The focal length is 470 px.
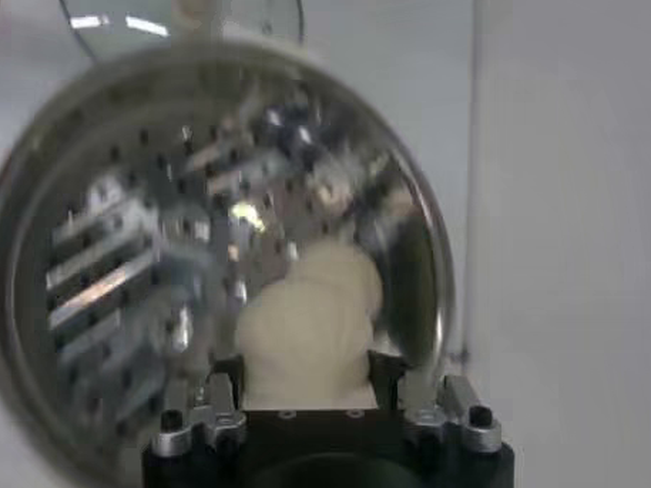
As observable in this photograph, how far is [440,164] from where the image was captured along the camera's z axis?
0.65m

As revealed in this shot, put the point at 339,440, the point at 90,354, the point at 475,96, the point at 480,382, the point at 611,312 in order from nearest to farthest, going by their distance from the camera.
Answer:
the point at 339,440 < the point at 90,354 < the point at 611,312 < the point at 480,382 < the point at 475,96

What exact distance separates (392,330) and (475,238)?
33.1 centimetres

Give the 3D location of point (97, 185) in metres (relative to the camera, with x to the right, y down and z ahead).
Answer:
(-0.162, -0.042, 0.322)

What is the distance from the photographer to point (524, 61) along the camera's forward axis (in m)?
0.65

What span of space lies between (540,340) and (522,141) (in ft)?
0.83

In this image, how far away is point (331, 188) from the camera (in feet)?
1.26

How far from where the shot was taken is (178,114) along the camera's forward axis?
34.8 centimetres

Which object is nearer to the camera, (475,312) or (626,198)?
(626,198)

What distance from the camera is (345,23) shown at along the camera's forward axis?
0.64m

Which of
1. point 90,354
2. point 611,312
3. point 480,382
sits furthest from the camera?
point 480,382

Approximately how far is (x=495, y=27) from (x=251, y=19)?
36.9 cm

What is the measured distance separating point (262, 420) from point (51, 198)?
236 mm

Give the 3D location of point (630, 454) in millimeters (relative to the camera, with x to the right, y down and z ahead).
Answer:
(270, 187, 430)

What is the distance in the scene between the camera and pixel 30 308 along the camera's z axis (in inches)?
10.99

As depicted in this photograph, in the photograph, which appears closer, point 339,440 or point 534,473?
point 339,440

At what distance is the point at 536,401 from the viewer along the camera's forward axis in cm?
51.7

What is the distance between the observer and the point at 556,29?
61.7 centimetres

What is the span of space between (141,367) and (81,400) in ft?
0.14

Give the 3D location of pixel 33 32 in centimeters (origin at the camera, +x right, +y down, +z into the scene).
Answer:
(-31.1, -22.6, 47.9)

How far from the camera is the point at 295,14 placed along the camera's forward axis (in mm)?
613

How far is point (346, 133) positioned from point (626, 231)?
31.1 centimetres

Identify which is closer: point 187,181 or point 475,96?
point 187,181
